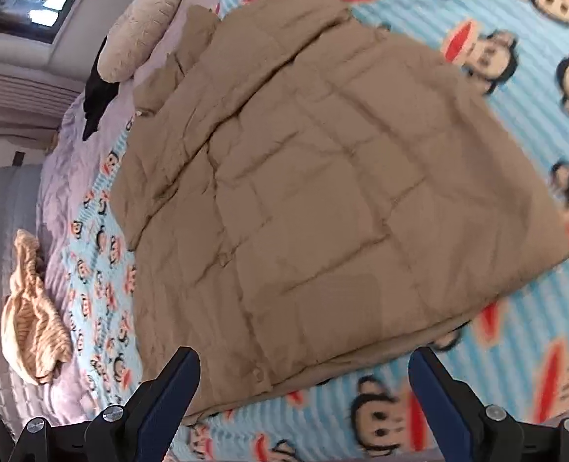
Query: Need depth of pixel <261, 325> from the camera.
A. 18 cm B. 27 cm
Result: B
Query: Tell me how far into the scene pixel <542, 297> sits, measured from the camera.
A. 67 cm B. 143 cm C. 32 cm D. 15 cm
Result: D
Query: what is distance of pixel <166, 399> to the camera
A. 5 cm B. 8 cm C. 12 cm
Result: B
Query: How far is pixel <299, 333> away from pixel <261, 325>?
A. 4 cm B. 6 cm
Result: A
